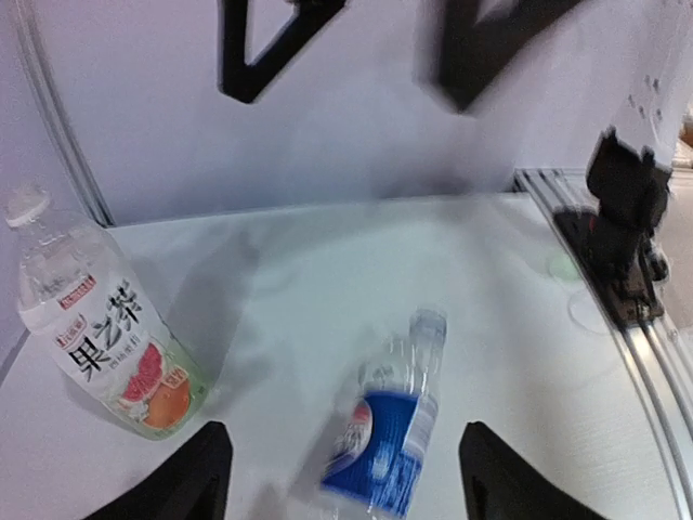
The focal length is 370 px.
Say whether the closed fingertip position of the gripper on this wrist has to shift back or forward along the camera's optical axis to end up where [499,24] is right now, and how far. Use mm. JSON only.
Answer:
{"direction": "back", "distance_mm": 27}

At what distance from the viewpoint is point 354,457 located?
7.72 inches

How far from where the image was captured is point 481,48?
63 mm

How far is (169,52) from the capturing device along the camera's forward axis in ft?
1.373

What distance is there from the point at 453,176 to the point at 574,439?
0.413 meters

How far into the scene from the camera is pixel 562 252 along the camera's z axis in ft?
1.275

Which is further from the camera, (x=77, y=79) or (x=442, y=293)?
(x=77, y=79)

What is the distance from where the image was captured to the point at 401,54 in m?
0.426

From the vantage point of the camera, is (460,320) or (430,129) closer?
(460,320)

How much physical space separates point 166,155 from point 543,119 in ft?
1.922

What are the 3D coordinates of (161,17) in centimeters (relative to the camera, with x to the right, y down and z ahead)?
(-24.6, -31.9, 38.5)

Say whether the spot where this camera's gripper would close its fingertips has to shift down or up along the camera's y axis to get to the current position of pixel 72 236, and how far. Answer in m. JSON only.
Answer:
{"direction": "up", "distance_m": 0.063}

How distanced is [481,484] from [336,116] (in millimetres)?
479

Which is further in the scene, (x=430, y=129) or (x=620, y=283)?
(x=430, y=129)

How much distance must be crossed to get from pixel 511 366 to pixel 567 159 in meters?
0.410

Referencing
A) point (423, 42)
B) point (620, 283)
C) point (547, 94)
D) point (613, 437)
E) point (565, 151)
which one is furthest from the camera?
point (565, 151)

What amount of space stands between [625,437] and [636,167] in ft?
0.780

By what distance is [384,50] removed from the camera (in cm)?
42.3

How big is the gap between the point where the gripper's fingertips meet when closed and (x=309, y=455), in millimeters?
190

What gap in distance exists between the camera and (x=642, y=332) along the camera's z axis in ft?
0.940

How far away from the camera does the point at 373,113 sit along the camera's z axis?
481 mm

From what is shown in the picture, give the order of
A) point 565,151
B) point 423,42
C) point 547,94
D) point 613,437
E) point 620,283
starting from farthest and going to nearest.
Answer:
point 565,151 > point 547,94 > point 423,42 > point 620,283 > point 613,437

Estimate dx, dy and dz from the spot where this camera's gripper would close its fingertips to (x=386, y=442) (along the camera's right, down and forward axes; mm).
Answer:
(25, 59, 106)

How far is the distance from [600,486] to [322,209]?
1.476 ft

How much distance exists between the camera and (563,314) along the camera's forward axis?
32.2 centimetres

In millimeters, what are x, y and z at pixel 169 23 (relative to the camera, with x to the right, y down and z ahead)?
(-235, -311, 391)

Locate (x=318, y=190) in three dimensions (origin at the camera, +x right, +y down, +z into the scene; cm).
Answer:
(-3.8, -9.8, 56.0)
